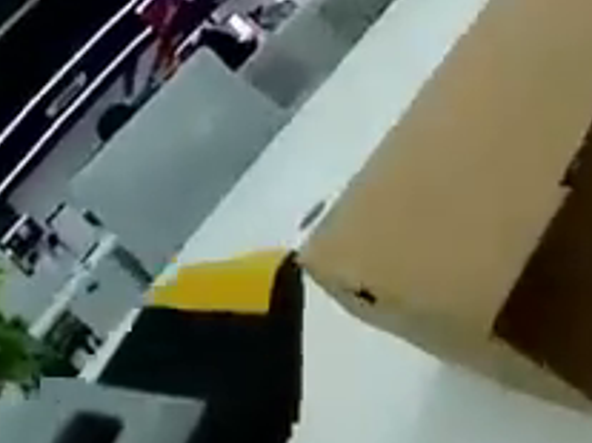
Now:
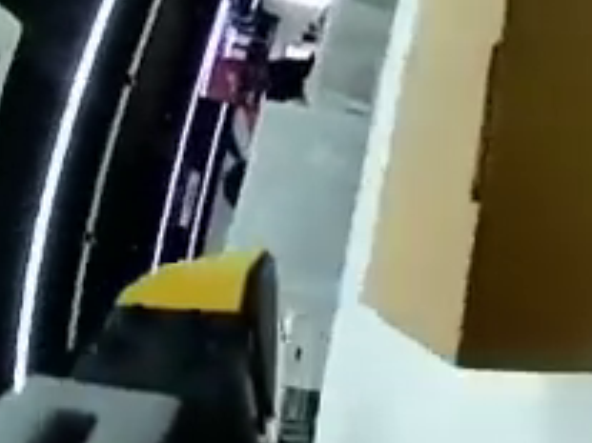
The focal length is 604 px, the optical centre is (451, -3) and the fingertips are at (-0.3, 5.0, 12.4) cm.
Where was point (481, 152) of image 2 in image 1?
[583, 147]
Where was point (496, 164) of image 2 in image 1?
[587, 162]
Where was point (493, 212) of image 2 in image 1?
[572, 202]
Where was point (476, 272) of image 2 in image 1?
[540, 253]
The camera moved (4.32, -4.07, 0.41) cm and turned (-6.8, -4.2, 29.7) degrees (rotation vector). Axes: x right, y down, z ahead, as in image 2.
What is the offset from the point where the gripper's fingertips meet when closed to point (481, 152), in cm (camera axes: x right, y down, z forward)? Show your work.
Same point in image 1: (583, 147)
Lens distortion: small
Without the rotation = (583, 147) rotated by (6.8, 4.2, -29.7) degrees = (666, -18)
Parallax in x = 666 - 481 = 185 px
Pixels from centre = 666 - 451 = 215 px
Depth = (focal length × move right - pixels from centre × move ahead) / parallax = (604 × 4.32 - 215 × 0.41) / 185 = (2609.28 - 88.15) / 185 = 2521.13 / 185 = 13.6 cm
Right of the camera = (x - centre x) × depth / focal length = (481 - 451) × 13.6 / 604 = 0.7 cm
Down from the camera = (y - centre y) × depth / focal length = (152 - (-3)) × 13.6 / 604 = 3.5 cm
Offset = (right, down, depth) - fingertips = (0.7, 3.5, 13.6) - (-0.3, 5.0, 12.4) = (1.0, -1.5, 1.2) cm
Would the fingertips close on that exact spot? maybe
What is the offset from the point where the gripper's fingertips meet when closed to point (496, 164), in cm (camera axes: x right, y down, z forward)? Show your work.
Same point in image 1: (587, 162)
Lens distortion: small
Without the rotation = (587, 162) rotated by (6.8, 4.2, -29.7) degrees = (676, -7)
Parallax in x = 676 - 496 = 180 px
Pixels from centre = 676 - 451 = 225 px
Depth = (focal length × move right - pixels from centre × move ahead) / parallax = (604 × 4.32 - 225 × 0.41) / 180 = (2609.28 - 92.25) / 180 = 2517.03 / 180 = 14.0 cm
Right of the camera = (x - centre x) × depth / focal length = (496 - 451) × 14.0 / 604 = 1.0 cm
Down from the camera = (y - centre y) × depth / focal length = (164 - (-3)) × 14.0 / 604 = 3.9 cm
Offset = (right, down, depth) - fingertips = (1.0, 3.9, 14.0) - (-0.3, 5.0, 12.4) = (1.3, -1.1, 1.6) cm
Would the fingertips close on that exact spot? no
